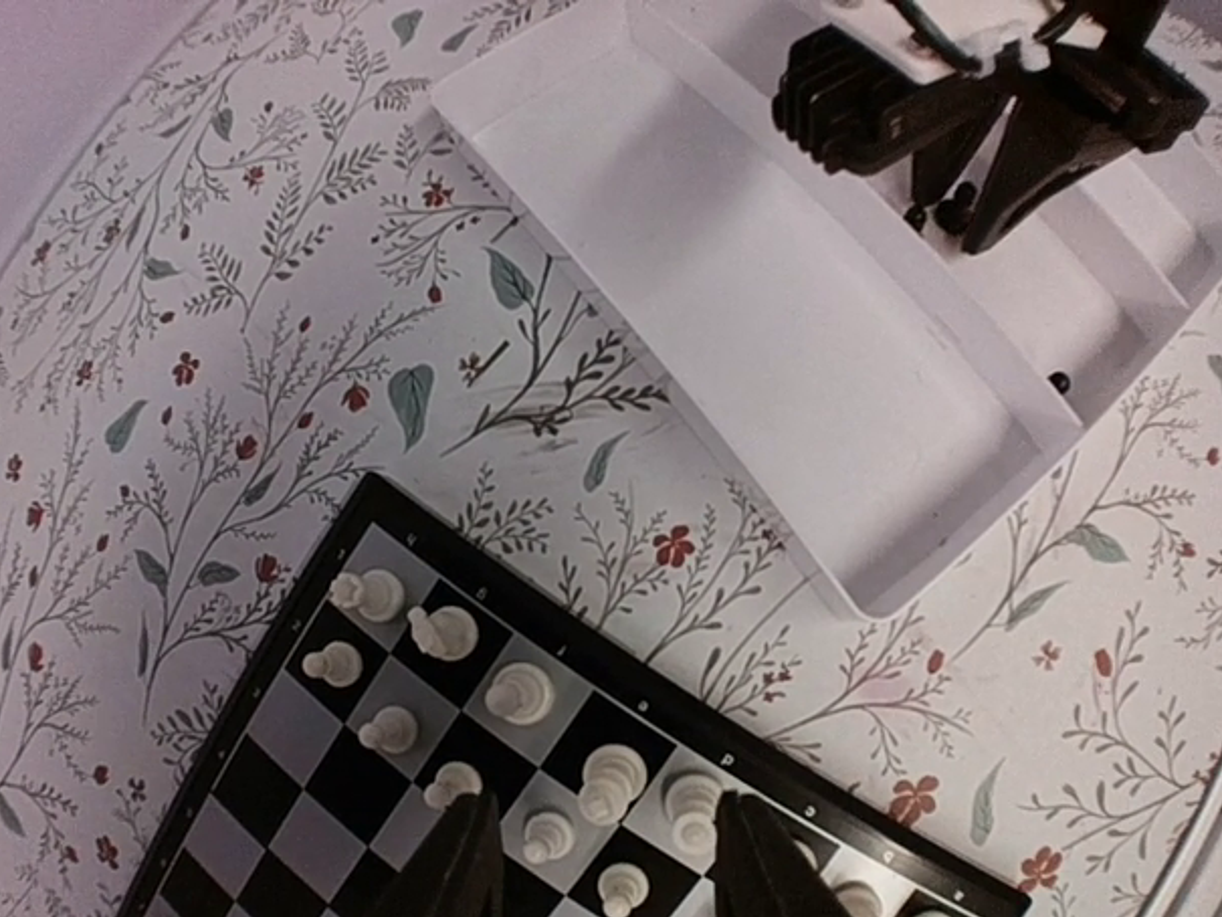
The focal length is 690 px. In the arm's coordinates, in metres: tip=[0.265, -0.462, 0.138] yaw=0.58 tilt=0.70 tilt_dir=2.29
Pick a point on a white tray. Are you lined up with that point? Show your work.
White tray: pixel (861, 364)
Going straight down, the gripper lands at: (653, 732)
Error right in the image ≈ 0.077 m
Error up in the image ≈ 0.123 m
Image right, in the arm's axes = (cos(yaw), sin(yaw)) = (cos(0.58), sin(0.58)) = (0.836, 0.548)
Image up, in the arm's axes = (-sin(yaw), cos(yaw)) = (-0.548, 0.836)
Move = error right · image right + error up · image up = 0.077 · (0.836, 0.548) + 0.123 · (-0.548, 0.836) = (-0.003, 0.145) m
Target = tip + move = (0.265, -0.462) + (-0.003, 0.145) = (0.262, -0.317) m
Distance to move = √((-0.003)² + 0.145²) = 0.145 m
Lined up (within 0.02 m)? 0.145 ≥ 0.02, so no
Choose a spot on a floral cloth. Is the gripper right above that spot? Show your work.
Floral cloth: pixel (273, 297)
Going straight down, the gripper lands at: (653, 732)
Error right in the image ≈ -0.167 m
Error up in the image ≈ 0.174 m
Image right, in the arm's axes = (cos(yaw), sin(yaw)) = (cos(0.58), sin(0.58)) = (0.836, 0.548)
Image up, in the arm's axes = (-sin(yaw), cos(yaw)) = (-0.548, 0.836)
Move = error right · image right + error up · image up = -0.167 · (0.836, 0.548) + 0.174 · (-0.548, 0.836) = (-0.235, 0.054) m
Target = tip + move = (0.265, -0.462) + (-0.235, 0.054) = (0.030, -0.408) m
Distance to move = √((-0.235)² + 0.054²) = 0.241 m
Lined up (within 0.02 m)? 0.241 ≥ 0.02, so no
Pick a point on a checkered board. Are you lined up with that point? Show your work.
Checkered board: pixel (291, 823)
Going straight down, the gripper lands at: (653, 732)
Error right in the image ≈ -0.131 m
Error up in the image ≈ -0.042 m
Image right, in the arm's axes = (cos(yaw), sin(yaw)) = (cos(0.58), sin(0.58)) = (0.836, 0.548)
Image up, in the arm's axes = (-sin(yaw), cos(yaw)) = (-0.548, 0.836)
Move = error right · image right + error up · image up = -0.131 · (0.836, 0.548) + (-0.042) · (-0.548, 0.836) = (-0.086, -0.107) m
Target = tip + move = (0.265, -0.462) + (-0.086, -0.107) = (0.179, -0.569) m
Distance to move = √((-0.086)² + (-0.107)²) = 0.137 m
Lined up (within 0.02 m)? 0.137 ≥ 0.02, so no
